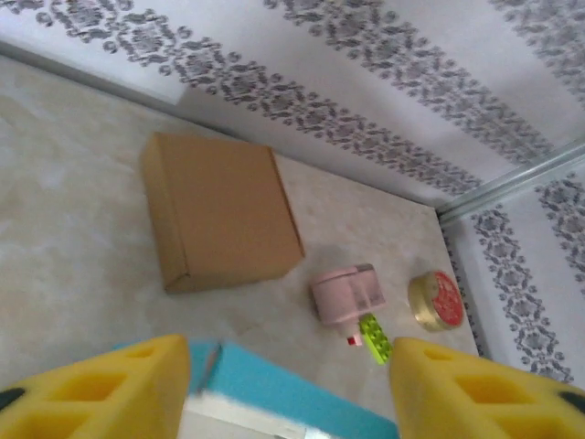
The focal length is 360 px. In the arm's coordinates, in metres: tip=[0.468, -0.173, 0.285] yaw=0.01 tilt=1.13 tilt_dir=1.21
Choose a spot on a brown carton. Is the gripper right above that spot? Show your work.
Brown carton: pixel (224, 211)
Going straight down, the gripper lands at: (73, 408)
Error right in the image ~ 0.079 m
Error up in the image ~ 0.184 m
Image right, in the arm's axes = (cos(yaw), sin(yaw)) = (cos(0.01), sin(0.01)) = (1.000, 0.010)
Image up, in the arm's axes = (-sin(yaw), cos(yaw)) = (-0.010, 1.000)
Move = error right * image right + error up * image up = 0.079 * (1.000, 0.010) + 0.184 * (-0.010, 1.000) = (0.077, 0.185) m
Target = tip + move = (0.468, -0.173) + (0.077, 0.185) = (0.545, 0.012) m
Length of the move = sqrt(0.077**2 + 0.185**2) = 0.200 m
Lined up (within 0.02 m)? 0.200 >= 0.02, so no
